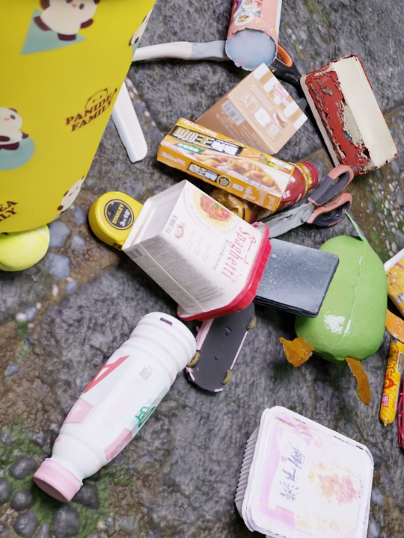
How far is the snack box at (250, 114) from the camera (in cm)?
89.1
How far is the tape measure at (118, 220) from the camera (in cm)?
74.3
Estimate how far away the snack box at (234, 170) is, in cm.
82.2
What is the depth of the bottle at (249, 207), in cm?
88.4
